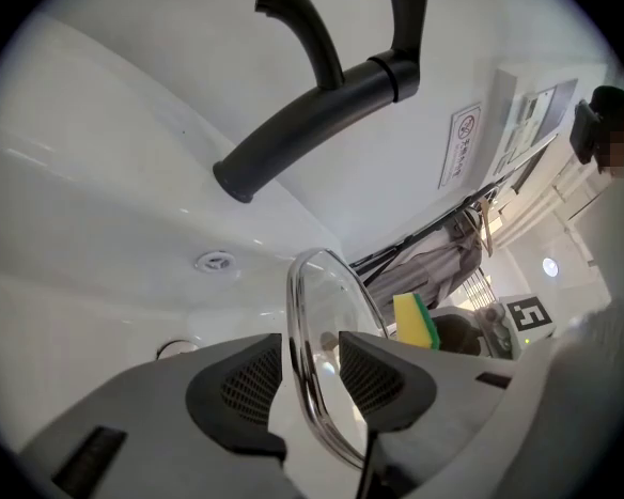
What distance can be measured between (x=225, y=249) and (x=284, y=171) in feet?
0.524

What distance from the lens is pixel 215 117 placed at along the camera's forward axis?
12.2cm

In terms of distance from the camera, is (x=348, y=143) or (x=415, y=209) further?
(x=415, y=209)

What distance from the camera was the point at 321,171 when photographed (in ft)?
0.812

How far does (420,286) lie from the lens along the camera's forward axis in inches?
28.28

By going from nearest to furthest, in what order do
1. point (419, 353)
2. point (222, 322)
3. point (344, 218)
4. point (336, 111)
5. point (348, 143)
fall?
point (419, 353)
point (336, 111)
point (222, 322)
point (348, 143)
point (344, 218)

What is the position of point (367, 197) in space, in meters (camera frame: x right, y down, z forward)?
(0.124, -0.118, 0.343)

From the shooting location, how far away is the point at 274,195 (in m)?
0.199

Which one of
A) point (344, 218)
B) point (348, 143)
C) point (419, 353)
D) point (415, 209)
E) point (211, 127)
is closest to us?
point (419, 353)

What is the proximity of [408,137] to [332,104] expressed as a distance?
0.248 meters

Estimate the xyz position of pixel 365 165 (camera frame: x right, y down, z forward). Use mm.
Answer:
(99, -155, 268)

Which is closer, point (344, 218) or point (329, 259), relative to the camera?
point (329, 259)

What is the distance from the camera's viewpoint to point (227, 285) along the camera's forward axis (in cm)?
14.6

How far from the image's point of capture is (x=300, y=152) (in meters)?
0.113

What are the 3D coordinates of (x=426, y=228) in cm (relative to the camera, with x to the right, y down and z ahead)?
(45.8, -8.7, 56.2)

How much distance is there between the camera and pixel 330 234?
1.272ft

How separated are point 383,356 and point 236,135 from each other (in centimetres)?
23.0

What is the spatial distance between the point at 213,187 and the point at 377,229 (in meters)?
0.471

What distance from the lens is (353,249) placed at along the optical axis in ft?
1.752

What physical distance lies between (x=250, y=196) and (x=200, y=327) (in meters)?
0.157

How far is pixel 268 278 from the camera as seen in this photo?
0.593 ft

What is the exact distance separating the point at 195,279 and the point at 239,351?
0.085m

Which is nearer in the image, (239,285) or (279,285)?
(239,285)
